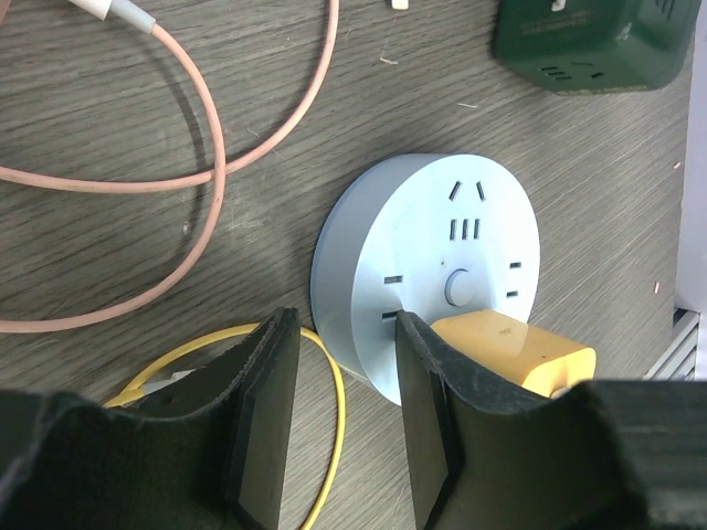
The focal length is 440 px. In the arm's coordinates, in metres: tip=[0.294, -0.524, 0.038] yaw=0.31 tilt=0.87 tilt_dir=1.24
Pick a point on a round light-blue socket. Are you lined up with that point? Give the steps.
Round light-blue socket: at (425, 266)
Where the gripper would land, going straight down: (344, 320)
Error right in the image ≈ 0.028 m
Error up in the image ≈ 0.017 m
Image right, in the arm's axes = (cos(yaw), sin(yaw)) = (cos(0.31), sin(0.31)) = (0.952, 0.305)
Image up, in the arm's axes = (-sin(yaw), cos(yaw)) = (-0.305, 0.952)
Move = error right * image right + error up * image up = 0.028 * (0.952, 0.305) + 0.017 * (-0.305, 0.952) = (0.021, 0.025) m
Goal = tip + move = (0.294, -0.524) + (0.021, 0.025) = (0.315, -0.499) m
Length of the move = sqrt(0.021^2 + 0.025^2) = 0.033 m
Lined up (within 0.02 m)? 0.033 >= 0.02, so no
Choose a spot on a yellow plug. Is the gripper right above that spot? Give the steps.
Yellow plug: at (514, 353)
Where the gripper would land, going straight down: (344, 320)
Error right in the image ≈ 0.034 m
Error up in the image ≈ -0.006 m
Image right, in the arm's axes = (cos(yaw), sin(yaw)) = (cos(0.31), sin(0.31)) = (0.952, 0.305)
Image up, in the arm's axes = (-sin(yaw), cos(yaw)) = (-0.305, 0.952)
Move = error right * image right + error up * image up = 0.034 * (0.952, 0.305) + (-0.006) * (-0.305, 0.952) = (0.034, 0.005) m
Goal = tip + move = (0.294, -0.524) + (0.034, 0.005) = (0.328, -0.519) m
Length of the move = sqrt(0.034^2 + 0.005^2) = 0.034 m
Lined up (within 0.02 m)? 0.034 >= 0.02, so no
